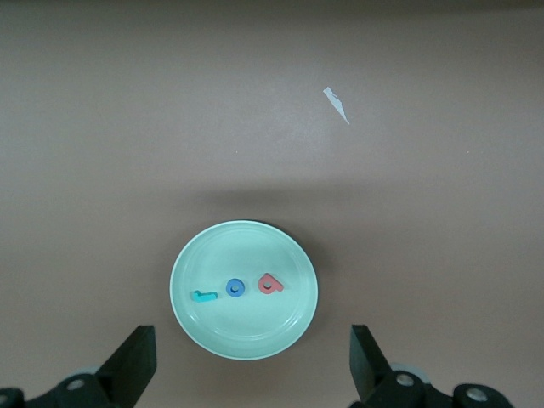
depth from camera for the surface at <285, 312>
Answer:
I'd estimate 18.4 inches.
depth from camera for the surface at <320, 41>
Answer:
I'd estimate 16.3 inches.
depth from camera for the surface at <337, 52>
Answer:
I'd estimate 16.4 inches.
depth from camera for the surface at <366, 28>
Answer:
I'd estimate 16.2 inches.
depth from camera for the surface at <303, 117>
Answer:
I'd estimate 16.9 inches.
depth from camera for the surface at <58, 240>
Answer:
I'd estimate 18.2 inches.
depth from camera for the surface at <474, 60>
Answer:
The camera is 16.3 inches from the surface at <474, 60>.
